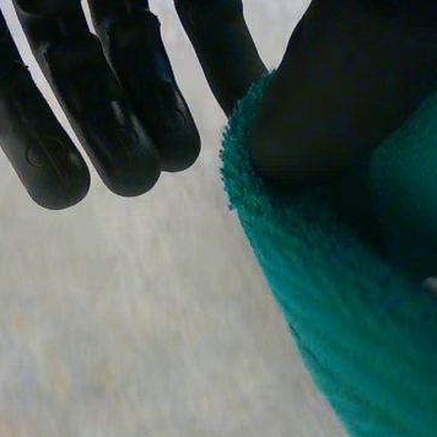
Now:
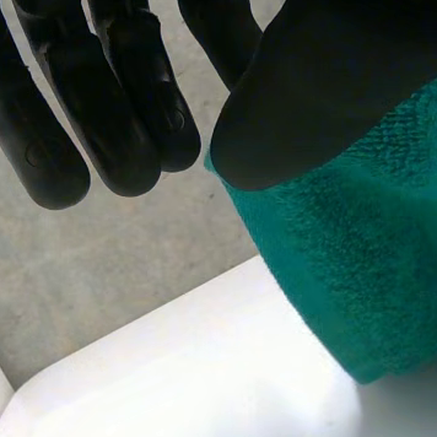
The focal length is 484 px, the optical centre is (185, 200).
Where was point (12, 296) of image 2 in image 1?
out of view
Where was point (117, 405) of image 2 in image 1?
out of view
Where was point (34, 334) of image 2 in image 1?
out of view
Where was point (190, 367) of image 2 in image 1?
out of view
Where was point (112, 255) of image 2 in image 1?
out of view
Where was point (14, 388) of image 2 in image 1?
out of view
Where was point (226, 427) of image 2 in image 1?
out of view
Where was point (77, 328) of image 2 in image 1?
out of view
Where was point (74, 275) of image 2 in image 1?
out of view
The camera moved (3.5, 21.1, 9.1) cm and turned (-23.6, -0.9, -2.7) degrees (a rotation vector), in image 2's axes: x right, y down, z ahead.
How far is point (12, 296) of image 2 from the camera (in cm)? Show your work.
Same point in image 1: out of view, so can't triangulate
Depth by eye: about 63.7 cm
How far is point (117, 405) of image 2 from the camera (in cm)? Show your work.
Same point in image 1: out of view, so can't triangulate
Depth by eye: about 43.0 cm
